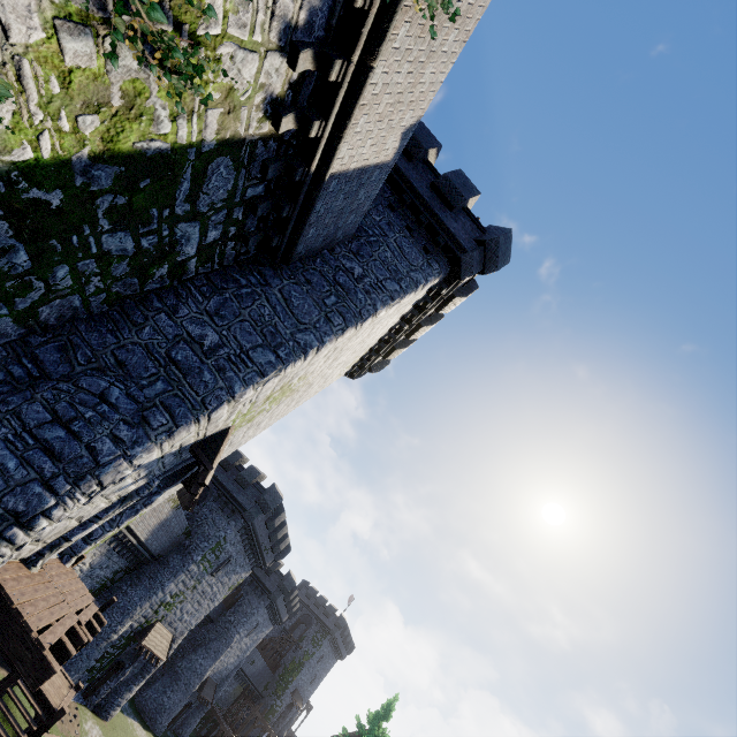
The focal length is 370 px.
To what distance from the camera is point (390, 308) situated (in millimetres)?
11781

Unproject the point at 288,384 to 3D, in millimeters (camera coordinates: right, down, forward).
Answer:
(-2386, 463, 10984)

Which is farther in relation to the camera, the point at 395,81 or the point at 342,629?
the point at 342,629

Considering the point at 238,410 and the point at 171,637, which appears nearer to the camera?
the point at 238,410

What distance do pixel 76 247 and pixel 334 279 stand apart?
20.1 ft

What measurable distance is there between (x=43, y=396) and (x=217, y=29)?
6.25 metres

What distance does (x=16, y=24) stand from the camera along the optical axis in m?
3.41

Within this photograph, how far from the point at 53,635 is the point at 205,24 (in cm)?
1002

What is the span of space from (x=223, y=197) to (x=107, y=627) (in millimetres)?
28759

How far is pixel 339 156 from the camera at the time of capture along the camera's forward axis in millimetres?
7531

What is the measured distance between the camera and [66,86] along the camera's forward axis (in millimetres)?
4047

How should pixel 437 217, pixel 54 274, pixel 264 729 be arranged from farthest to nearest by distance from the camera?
pixel 264 729 > pixel 437 217 > pixel 54 274

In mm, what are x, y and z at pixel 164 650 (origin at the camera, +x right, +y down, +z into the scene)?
(-15826, 21800, 28531)

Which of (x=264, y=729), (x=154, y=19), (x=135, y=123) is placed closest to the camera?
(x=154, y=19)

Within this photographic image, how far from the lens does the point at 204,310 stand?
8555mm

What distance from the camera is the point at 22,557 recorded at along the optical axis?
7465 mm

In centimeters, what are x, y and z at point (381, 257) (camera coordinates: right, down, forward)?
(43, -363, 1202)

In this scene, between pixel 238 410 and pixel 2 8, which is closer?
pixel 2 8

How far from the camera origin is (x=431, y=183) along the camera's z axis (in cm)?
1405

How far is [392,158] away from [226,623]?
4875cm

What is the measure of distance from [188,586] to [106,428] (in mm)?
27856

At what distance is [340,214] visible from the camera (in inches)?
384

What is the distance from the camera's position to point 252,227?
337 inches
